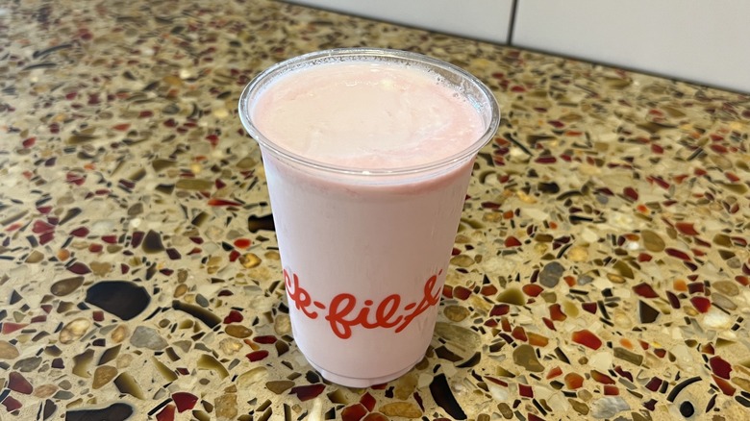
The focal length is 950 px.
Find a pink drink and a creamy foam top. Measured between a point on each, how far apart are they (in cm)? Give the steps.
Pink drink: pixel (366, 199), depth ≈ 35.3 cm
Creamy foam top: pixel (366, 114), depth ≈ 38.6 cm
Difference in the image plane ≈ 3.5 cm
Depth difference = 38.6 − 35.3 = 3.3 cm
Total distance = √(difference in the image plane² + depth difference²) = √(3.5² + 3.3²) = 4.8 cm
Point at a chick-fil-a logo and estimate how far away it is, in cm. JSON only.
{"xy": [362, 311], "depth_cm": 39.0}
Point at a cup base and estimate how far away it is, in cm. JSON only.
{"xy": [358, 379], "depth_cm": 41.8}
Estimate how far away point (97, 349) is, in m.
0.430
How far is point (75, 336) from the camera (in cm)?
43.5
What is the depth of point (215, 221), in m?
0.508
